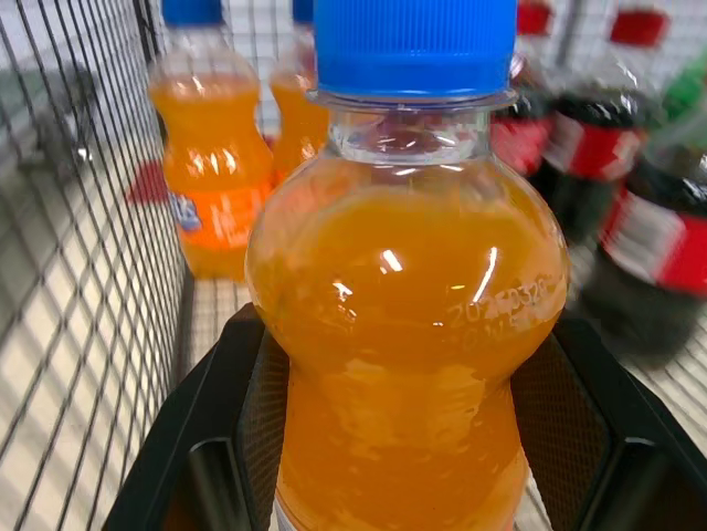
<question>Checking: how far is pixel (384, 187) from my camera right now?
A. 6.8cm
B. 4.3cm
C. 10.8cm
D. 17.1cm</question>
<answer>A</answer>
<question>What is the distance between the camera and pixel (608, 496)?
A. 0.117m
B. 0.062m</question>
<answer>B</answer>
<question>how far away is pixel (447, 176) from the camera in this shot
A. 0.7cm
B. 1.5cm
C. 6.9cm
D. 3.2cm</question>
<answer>C</answer>
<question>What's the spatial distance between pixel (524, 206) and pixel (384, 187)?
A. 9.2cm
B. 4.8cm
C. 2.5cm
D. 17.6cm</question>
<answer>C</answer>
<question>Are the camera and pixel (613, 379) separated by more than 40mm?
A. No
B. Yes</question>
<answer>B</answer>
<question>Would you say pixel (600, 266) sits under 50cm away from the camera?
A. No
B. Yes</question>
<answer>B</answer>
